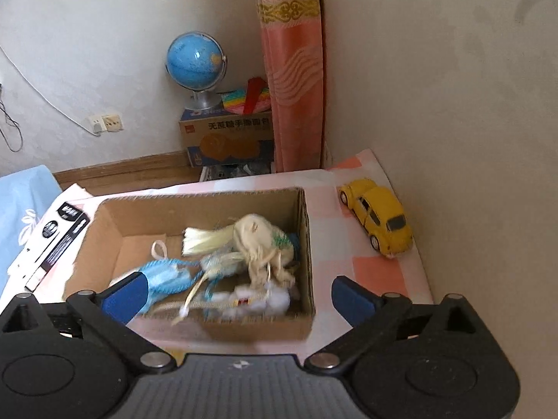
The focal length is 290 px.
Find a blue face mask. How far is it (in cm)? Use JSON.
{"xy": [168, 277], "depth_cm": 25.6}
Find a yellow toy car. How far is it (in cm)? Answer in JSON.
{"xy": [373, 204], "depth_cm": 29.3}
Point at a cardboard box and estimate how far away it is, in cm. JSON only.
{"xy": [219, 136], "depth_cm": 98.5}
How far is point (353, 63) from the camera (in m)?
0.444
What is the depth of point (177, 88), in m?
1.099
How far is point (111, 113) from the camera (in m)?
1.174
